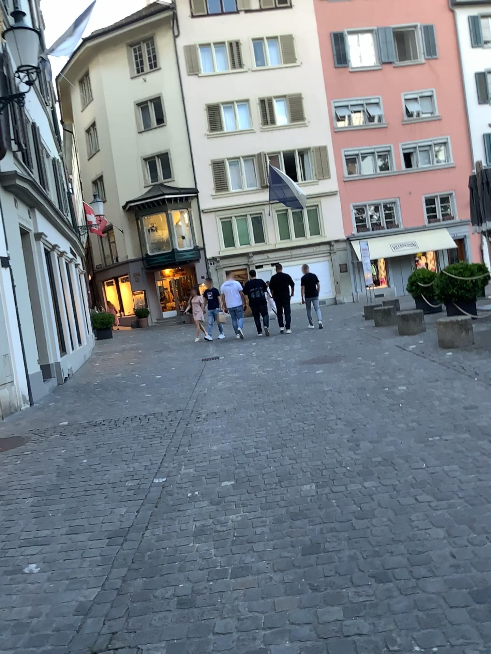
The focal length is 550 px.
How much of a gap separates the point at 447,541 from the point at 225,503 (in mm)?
1343

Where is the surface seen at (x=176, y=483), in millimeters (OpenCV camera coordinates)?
(-475, 1141, 3814)

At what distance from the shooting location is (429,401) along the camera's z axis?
479 cm

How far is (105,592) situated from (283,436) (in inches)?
87.9

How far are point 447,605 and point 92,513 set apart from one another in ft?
7.37

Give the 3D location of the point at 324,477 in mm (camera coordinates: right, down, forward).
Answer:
(509, 1001, 3453)

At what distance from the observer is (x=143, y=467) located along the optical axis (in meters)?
4.27

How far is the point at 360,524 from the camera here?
275 cm

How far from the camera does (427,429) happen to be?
411 cm

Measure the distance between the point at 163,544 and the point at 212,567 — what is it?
16.9 inches

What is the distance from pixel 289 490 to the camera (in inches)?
132

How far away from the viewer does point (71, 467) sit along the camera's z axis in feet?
14.6

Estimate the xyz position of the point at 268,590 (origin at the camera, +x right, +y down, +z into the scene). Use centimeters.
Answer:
(10, 114, 229)

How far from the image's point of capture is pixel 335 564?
7.87ft

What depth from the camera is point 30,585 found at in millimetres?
2633

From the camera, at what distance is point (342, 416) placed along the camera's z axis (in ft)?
15.7
